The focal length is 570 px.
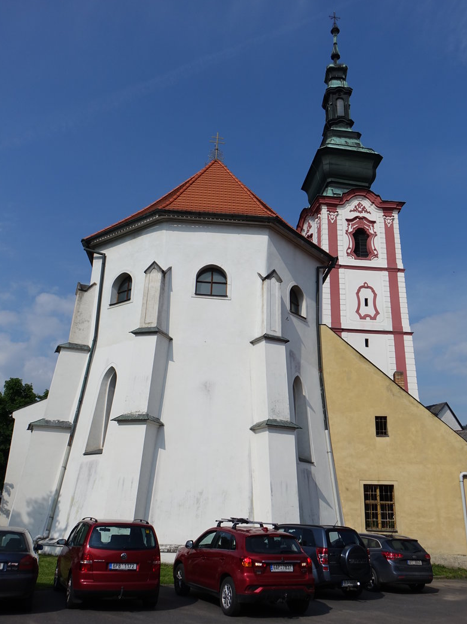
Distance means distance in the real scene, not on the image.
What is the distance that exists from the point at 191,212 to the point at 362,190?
26.8 meters

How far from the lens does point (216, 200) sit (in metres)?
19.1

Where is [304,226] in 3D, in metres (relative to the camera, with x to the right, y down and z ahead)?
(5.62, -6.85, 45.05)

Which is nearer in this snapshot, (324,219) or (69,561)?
(69,561)

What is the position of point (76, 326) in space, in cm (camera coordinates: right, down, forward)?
(-517, 46, 1880)

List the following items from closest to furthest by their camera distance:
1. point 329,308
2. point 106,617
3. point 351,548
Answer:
point 106,617
point 351,548
point 329,308

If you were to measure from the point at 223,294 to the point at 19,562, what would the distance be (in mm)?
10327

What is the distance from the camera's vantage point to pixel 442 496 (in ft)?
63.1

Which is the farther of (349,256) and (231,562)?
(349,256)

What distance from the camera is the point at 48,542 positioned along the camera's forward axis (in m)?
13.6

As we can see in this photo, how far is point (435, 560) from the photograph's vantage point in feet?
61.0

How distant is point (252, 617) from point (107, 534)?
8.90ft

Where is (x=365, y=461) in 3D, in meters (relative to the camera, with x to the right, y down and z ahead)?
(4.59, 5.20, 19.68)

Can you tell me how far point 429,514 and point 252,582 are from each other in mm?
12373

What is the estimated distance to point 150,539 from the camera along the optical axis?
32.0 feet

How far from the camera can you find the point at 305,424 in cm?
1800

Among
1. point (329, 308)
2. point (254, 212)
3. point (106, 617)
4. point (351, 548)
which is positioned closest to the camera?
point (106, 617)

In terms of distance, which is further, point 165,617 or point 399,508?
point 399,508

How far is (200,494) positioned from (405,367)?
2434 centimetres

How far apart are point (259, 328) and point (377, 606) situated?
829cm

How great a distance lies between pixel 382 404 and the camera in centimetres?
2046

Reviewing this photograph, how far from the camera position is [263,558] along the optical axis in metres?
9.00

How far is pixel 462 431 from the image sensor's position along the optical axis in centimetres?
4548
